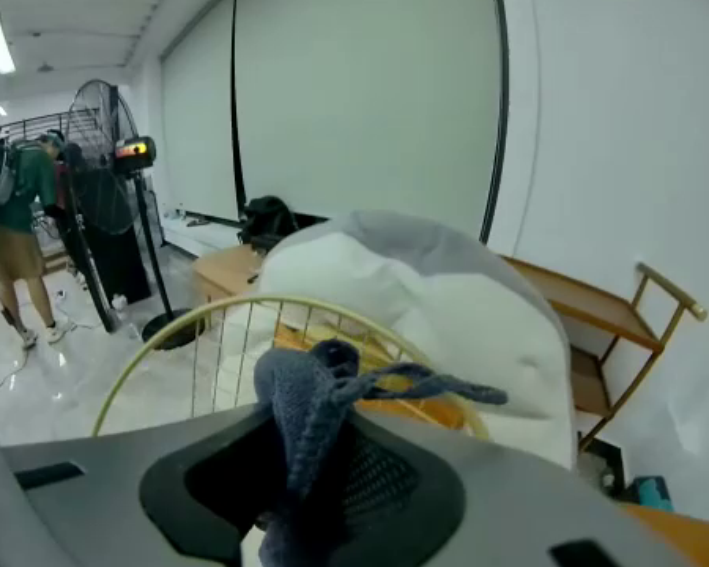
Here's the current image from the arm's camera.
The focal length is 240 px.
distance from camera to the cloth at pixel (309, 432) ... 3.2 in
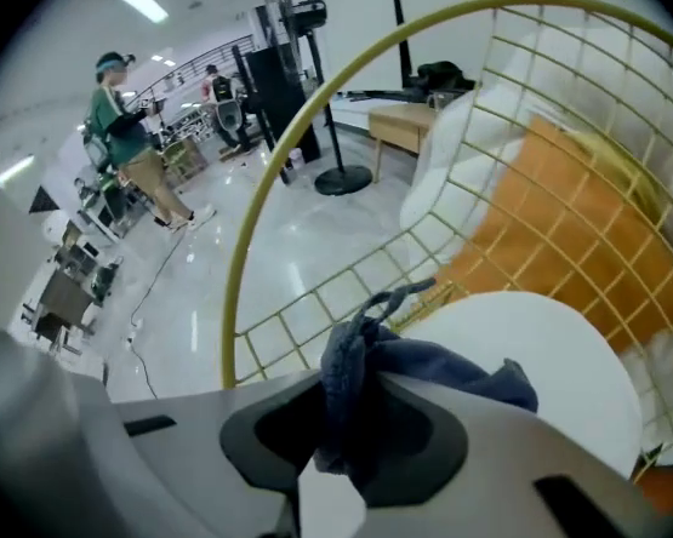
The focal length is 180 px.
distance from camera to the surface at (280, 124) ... 47.2 in
